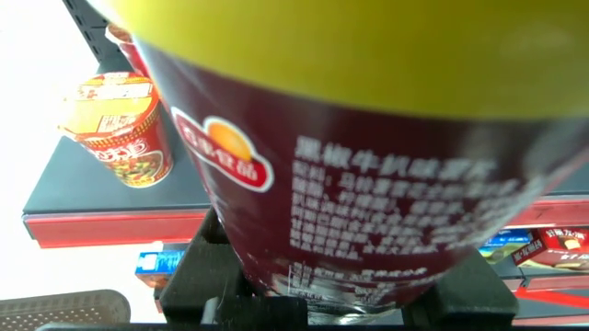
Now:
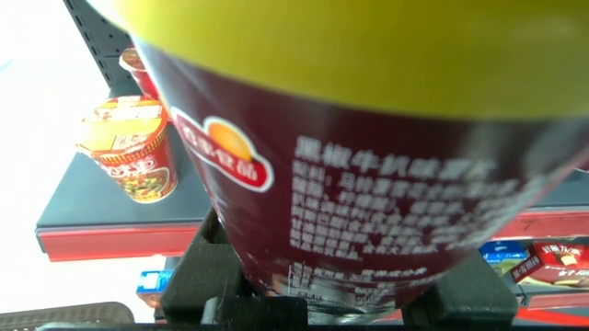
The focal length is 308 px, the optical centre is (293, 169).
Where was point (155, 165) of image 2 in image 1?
[147, 149]
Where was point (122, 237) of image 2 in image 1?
[115, 224]
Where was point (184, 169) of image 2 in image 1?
[178, 152]
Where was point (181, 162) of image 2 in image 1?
[175, 144]
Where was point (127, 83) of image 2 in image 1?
[116, 57]
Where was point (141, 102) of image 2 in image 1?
[129, 79]
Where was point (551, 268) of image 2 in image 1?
[554, 252]
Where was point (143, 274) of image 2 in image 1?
[141, 255]
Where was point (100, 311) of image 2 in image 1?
[94, 299]
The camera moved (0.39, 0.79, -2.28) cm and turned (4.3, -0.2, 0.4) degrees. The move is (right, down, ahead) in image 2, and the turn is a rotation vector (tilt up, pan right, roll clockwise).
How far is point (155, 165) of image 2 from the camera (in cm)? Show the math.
Match in image 1: (147, 149)
Lens distortion: small
Without the rotation = (147, 149) rotated by (-4.3, 0.2, -0.4) degrees = (149, 173)
Disparity in y = 173 - 165 = 8 px, too small to triangulate
Depth ≈ 32.3 cm
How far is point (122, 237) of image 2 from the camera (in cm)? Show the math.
Match in image 1: (115, 224)
Lens distortion: small
Without the rotation = (115, 224) rotated by (-4.3, 0.2, -0.4) degrees = (114, 249)
Disparity in y = 249 - 237 = 12 px
Pixels from centre = 249 - 169 = 80 px
Depth = (focal length × move down - pixels from centre × move ahead) / disparity = (308 × 0.79 - 80 × (-2.28)) / 12 = (243.32 - (-182.4)) / 12 = 425.72 / 12 = 35.5 cm
